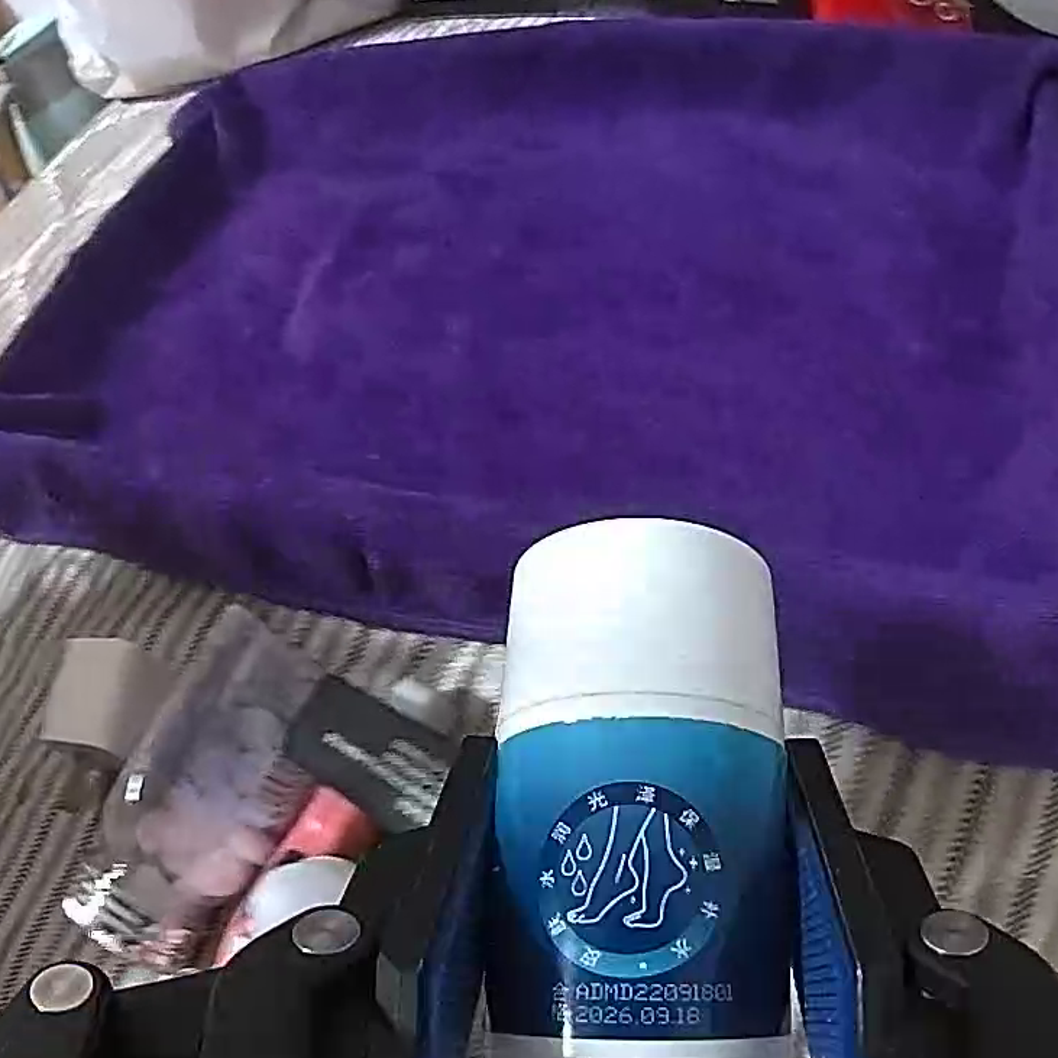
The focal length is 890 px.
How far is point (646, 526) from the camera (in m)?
0.106
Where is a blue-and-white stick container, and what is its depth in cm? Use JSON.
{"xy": [641, 841], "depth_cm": 8.8}
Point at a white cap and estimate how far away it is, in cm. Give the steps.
Location: (625, 612)
Edges: (509, 627), (775, 629)
Span in the image = √((775 − 509)² + (629 − 627)²) = 266 px
True span ≈ 3.2 cm
Depth = focal length × true span ÷ span in the image = 890 × 3.2 ÷ 266 = 10.7 cm
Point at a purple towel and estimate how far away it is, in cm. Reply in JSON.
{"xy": [424, 306], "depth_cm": 26.0}
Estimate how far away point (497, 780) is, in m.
0.103
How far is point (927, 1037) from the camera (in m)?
0.068
